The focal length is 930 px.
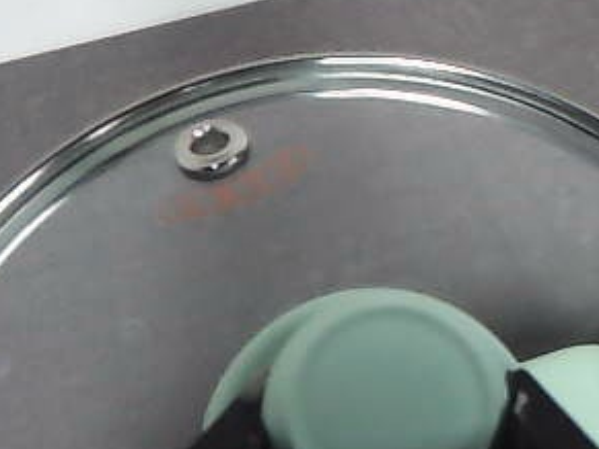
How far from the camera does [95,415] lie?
160mm

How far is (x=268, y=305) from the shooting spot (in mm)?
169

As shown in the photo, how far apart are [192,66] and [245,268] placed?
0.437 metres

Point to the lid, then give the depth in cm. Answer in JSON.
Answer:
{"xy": [206, 268], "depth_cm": 16.8}

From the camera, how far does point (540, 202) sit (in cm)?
17.3

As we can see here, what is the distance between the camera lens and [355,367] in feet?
0.366

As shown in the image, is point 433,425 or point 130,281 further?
point 130,281

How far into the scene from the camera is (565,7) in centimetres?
59.1

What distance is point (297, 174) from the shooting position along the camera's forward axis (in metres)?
0.173

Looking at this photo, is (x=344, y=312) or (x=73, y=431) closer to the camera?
(x=344, y=312)

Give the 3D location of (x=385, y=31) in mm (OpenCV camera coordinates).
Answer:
(55, -124, 592)

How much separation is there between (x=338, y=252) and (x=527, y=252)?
1.41 inches

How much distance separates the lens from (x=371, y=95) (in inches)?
6.93

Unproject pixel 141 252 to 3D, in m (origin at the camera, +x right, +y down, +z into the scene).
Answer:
(-0.028, 0.005, 0.168)

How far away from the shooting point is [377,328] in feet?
0.373

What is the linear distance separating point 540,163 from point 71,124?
0.440 metres

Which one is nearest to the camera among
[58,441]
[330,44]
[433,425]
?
[433,425]

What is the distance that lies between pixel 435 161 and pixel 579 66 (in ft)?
1.405
